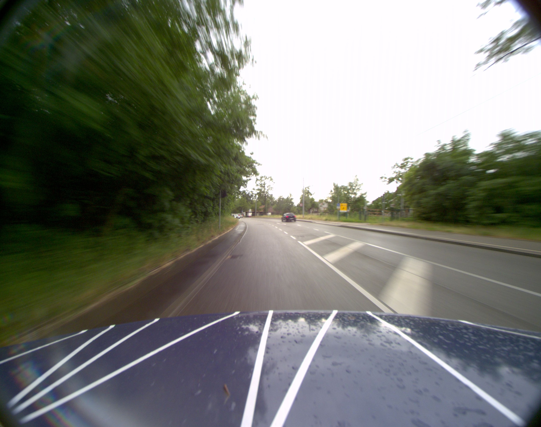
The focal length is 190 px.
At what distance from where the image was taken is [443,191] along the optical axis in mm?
13021

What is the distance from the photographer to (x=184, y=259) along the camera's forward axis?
253 inches

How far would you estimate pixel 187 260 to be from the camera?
6.39m

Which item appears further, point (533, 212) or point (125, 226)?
point (533, 212)

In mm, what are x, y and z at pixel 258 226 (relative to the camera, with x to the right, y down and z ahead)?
(-1605, 1359, 23331)

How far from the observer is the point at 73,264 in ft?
14.0

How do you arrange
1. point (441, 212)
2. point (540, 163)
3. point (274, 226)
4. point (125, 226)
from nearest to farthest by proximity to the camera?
1. point (125, 226)
2. point (540, 163)
3. point (441, 212)
4. point (274, 226)

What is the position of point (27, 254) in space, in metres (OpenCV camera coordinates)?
(-5.59, 0.89, 4.36)

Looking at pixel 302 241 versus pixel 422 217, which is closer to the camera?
pixel 302 241

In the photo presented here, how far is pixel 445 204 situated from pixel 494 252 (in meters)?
8.80

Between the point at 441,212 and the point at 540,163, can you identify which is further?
the point at 441,212

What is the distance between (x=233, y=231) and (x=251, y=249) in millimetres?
8157

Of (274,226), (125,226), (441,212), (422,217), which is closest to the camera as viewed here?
(125,226)

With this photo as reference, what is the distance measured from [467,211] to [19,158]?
19765 mm

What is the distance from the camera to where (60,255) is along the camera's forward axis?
4.37 meters

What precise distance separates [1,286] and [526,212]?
1754 centimetres

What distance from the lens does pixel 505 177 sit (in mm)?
11050

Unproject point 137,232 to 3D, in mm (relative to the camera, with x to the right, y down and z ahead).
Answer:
(-5054, 635, 7132)

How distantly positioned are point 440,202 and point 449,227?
184cm

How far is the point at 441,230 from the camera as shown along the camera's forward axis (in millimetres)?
11884

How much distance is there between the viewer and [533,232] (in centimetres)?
856

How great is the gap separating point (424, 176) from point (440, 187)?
1.77 m

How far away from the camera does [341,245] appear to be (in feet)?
29.3
